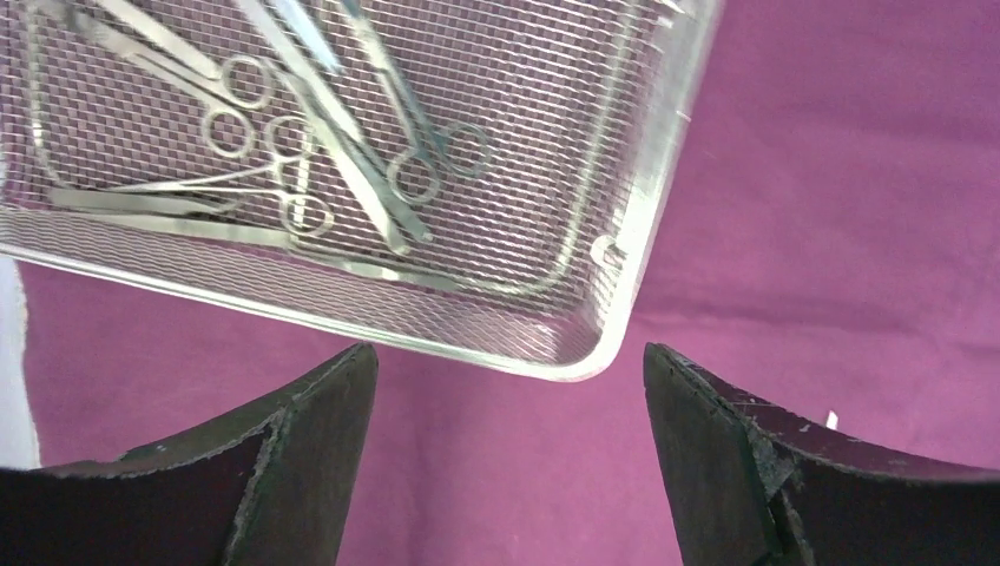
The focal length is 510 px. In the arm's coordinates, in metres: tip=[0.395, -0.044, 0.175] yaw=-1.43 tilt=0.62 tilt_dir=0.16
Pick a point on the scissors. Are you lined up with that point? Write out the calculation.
Scissors: at (203, 77)
Spot straight below the gripper: (511, 253)
Offset right in the image ≈ -0.166 m
Offset up in the image ≈ 0.095 m
Image right, in the arm's axes = (cos(yaw), sin(yaw)) = (cos(-1.43), sin(-1.43)) = (0.140, -0.990)
Image up, in the arm's axes = (-sin(yaw), cos(yaw)) = (0.990, 0.140)
Move = offset right · image right + offset up · image up = -0.166 · (0.140, -0.990) + 0.095 · (0.990, 0.140) = (0.071, 0.178) m
Goal = tip + move = (0.395, -0.044) + (0.071, 0.178) = (0.466, 0.134) m
Distance to move = √(0.071² + 0.178²) = 0.192 m
Lined up (within 0.02 m)? 0.192 ≥ 0.02, so no
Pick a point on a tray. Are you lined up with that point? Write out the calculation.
Tray: at (567, 73)
Spot straight below the gripper: (511, 253)
Offset right in the image ≈ 0.029 m
Offset up in the image ≈ 0.097 m
Image right, in the arm's axes = (cos(yaw), sin(yaw)) = (cos(-1.43), sin(-1.43)) = (0.140, -0.990)
Image up, in the arm's axes = (-sin(yaw), cos(yaw)) = (0.990, 0.140)
Move = offset right · image right + offset up · image up = 0.029 · (0.140, -0.990) + 0.097 · (0.990, 0.140) = (0.100, -0.015) m
Goal = tip + move = (0.395, -0.044) + (0.100, -0.015) = (0.495, -0.059) m
Distance to move = √(0.100² + (-0.015)²) = 0.101 m
Lined up (within 0.02 m)? 0.101 ≥ 0.02, so no
